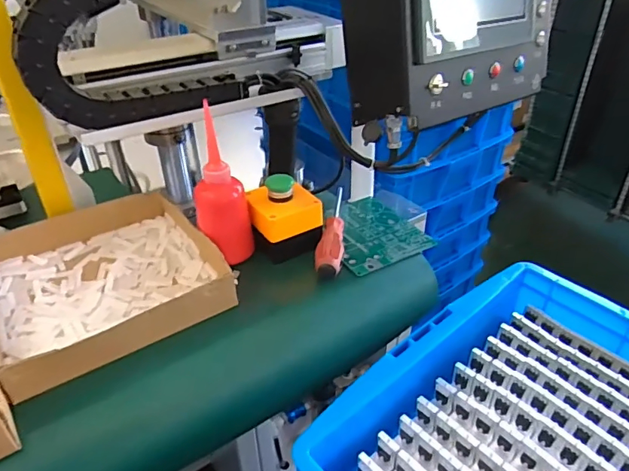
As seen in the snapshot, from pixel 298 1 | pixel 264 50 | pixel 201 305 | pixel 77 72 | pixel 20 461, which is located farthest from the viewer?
pixel 298 1

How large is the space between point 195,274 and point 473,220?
0.967 m

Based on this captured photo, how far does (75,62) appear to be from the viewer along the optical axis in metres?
0.611

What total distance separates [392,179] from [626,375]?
60.1 centimetres

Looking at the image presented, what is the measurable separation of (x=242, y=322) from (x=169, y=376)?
8.7cm

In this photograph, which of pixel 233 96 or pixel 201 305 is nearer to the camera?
pixel 201 305

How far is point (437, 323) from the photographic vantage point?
22.80 inches

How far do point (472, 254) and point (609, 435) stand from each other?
37.12 inches

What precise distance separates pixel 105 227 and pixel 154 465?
310mm

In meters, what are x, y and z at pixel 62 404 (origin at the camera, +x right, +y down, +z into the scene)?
(-0.217, 0.146, 0.428)

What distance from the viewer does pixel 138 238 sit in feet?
2.034

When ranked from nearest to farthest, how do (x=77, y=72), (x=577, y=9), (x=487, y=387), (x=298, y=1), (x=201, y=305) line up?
(x=201, y=305) < (x=487, y=387) < (x=77, y=72) < (x=298, y=1) < (x=577, y=9)

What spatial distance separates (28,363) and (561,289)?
0.610 m

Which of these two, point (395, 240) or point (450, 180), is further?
point (450, 180)

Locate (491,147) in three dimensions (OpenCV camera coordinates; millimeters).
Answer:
(449, -225, 1210)

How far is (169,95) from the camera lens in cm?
58.7

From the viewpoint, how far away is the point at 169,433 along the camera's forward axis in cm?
46.4

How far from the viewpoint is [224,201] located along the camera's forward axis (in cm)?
54.8

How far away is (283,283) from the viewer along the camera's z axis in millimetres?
563

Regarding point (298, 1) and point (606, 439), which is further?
point (298, 1)

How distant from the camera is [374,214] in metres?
0.664

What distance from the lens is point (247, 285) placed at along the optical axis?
0.555 m

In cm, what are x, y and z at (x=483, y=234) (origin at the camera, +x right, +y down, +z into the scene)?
(49.5, -0.3, 139.3)
